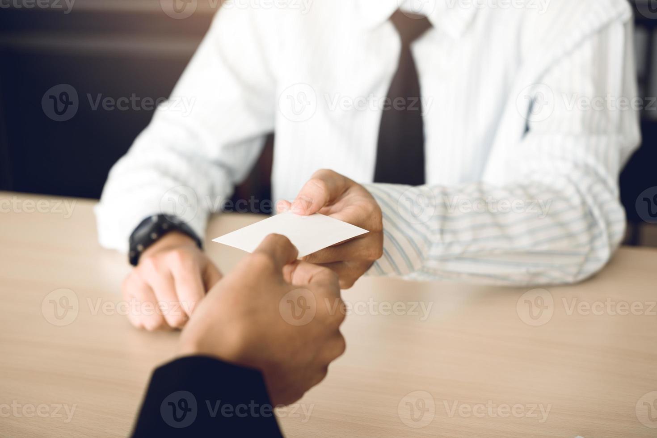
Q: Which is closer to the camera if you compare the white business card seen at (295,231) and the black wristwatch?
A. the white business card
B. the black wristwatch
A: A.
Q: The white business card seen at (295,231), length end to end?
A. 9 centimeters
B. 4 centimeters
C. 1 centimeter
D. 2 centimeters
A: A.
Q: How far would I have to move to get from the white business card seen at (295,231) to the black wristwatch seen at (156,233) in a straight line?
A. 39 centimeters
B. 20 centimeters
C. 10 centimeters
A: B.
